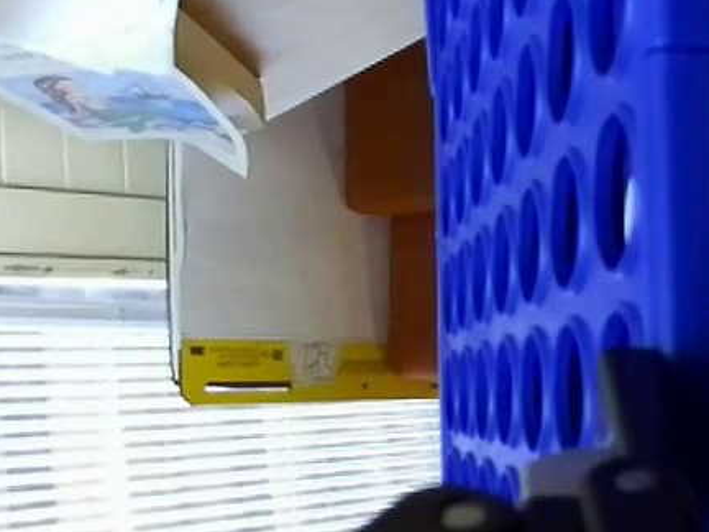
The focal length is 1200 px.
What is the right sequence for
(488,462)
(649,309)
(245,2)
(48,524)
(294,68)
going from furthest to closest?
(48,524)
(294,68)
(245,2)
(488,462)
(649,309)

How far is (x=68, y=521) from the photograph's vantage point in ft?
5.176

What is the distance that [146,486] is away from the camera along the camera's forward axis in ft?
5.396

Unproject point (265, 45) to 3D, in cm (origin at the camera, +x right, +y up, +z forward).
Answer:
(-5.2, 13.2, 73.4)

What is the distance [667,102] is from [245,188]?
62.50 inches

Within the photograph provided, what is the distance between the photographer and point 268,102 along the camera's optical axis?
0.832 meters

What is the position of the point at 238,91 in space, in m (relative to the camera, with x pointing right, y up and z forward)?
(-0.069, 0.107, 0.754)

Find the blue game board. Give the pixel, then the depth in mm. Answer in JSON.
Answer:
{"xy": [681, 74], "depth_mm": 150}

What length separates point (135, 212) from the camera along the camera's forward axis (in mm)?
1681

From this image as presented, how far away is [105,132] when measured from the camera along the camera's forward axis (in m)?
0.805

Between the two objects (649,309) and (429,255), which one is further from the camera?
(429,255)

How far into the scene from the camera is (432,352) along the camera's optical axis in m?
1.835

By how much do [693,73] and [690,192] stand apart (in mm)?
15

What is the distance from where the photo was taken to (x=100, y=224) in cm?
165.0

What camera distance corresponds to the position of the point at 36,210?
5.250 feet

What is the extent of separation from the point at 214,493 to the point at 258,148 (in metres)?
0.488

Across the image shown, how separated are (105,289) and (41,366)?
0.135 metres

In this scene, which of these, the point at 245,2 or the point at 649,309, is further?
the point at 245,2
